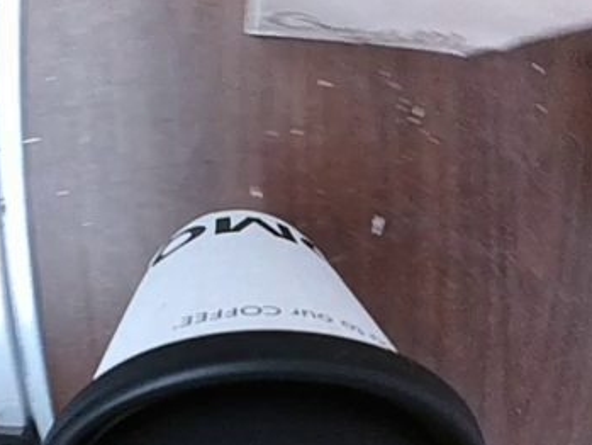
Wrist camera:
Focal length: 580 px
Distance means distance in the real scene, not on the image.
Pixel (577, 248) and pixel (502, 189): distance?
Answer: 62 mm
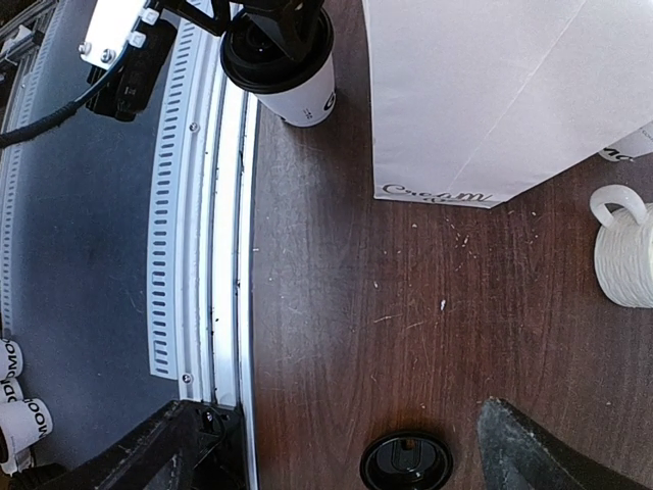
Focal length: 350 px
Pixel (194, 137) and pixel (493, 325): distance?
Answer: 362 mm
